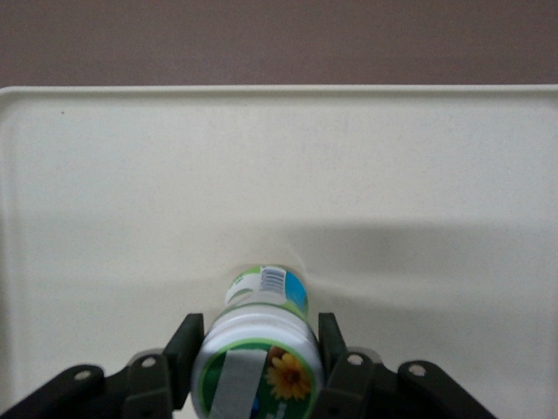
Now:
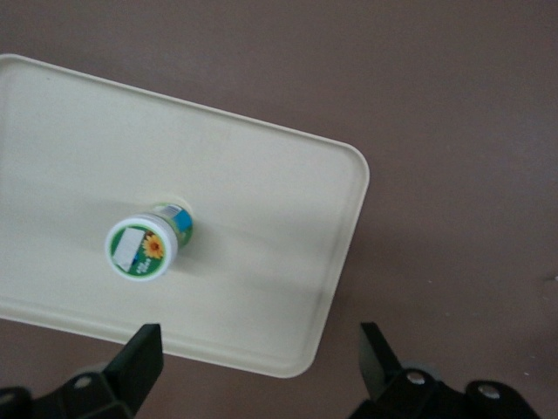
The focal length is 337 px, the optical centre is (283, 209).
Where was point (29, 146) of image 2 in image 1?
[53, 218]
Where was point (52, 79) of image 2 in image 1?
[68, 112]
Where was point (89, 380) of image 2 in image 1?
on the gripper
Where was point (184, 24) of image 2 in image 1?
out of view
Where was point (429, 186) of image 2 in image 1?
out of view
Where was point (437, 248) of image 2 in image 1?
out of view
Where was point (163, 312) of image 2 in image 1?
out of view
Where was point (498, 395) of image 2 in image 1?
on the gripper
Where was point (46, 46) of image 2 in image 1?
[52, 67]
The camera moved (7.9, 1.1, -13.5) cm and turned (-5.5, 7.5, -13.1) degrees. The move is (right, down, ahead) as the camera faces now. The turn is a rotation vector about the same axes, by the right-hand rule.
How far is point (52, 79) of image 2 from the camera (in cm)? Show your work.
In image 1: (68, 112)
Lens distortion: small
Without the rotation = (68, 112) rotated by (5.5, -7.5, 13.1) degrees = (26, 5)
Disparity in y = 5 − 79 = -74 px
Pixels from centre = 5 − 209 = -204 px
Depth = (focal length × move down − pixels from centre × move ahead) ÷ disparity = (337 × 1.1 − (-204) × (-13.5)) ÷ (-74) = (370.7 − 2754) ÷ (-74) = -2383.3 ÷ (-74) = 32.2 cm
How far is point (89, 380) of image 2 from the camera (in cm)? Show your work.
In image 1: it moves with the camera, so can't triangulate
Depth ≈ 9.6 cm
